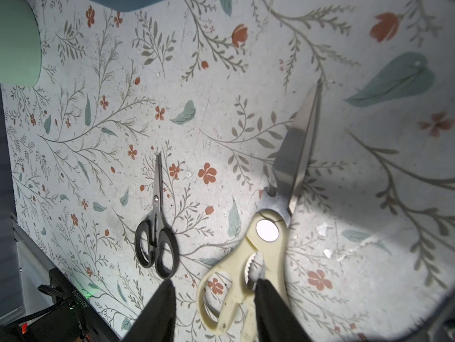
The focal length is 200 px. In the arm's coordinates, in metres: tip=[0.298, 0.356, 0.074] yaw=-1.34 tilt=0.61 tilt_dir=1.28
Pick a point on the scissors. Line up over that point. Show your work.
Scissors: at (265, 237)
Going straight down, the gripper lands at: (257, 242)
Gap right in the picture: about 0.005 m
Gap up in the picture: about 0.004 m
Picture right, in the arm's axes = (cos(yaw), sin(yaw)) = (cos(-1.34), sin(-1.34)) = (0.229, -0.973)
Picture up, in the arm's axes = (-sin(yaw), cos(yaw)) = (0.973, 0.229)
Move = gap right * picture right + gap up * picture up = 0.005 * (0.229, -0.973) + 0.004 * (0.973, 0.229) = (0.005, -0.004) m
Goal = tip + move = (0.298, 0.356) + (0.005, -0.004) = (0.303, 0.352) m
Distance to move = sqrt(0.005^2 + (-0.004)^2) = 0.006 m
Lined up to begin with (within 0.02 m)? 0.006 < 0.02, so yes
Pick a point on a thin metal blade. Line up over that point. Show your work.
Thin metal blade: at (291, 162)
Going straight down, the gripper lands at: (257, 242)
Gap right in the picture: about 0.019 m
Gap up in the picture: about 0.053 m
Picture right, in the arm's axes = (cos(yaw), sin(yaw)) = (cos(-1.34), sin(-1.34)) = (0.229, -0.973)
Picture up, in the arm's axes = (-sin(yaw), cos(yaw)) = (0.973, 0.229)
Move = gap right * picture right + gap up * picture up = 0.019 * (0.229, -0.973) + 0.053 * (0.973, 0.229) = (0.056, -0.006) m
Goal = tip + move = (0.298, 0.356) + (0.056, -0.006) = (0.354, 0.350) m
Distance to move = sqrt(0.056^2 + (-0.006)^2) = 0.056 m
Lined up to begin with (within 0.02 m)? 0.056 >= 0.02, so no
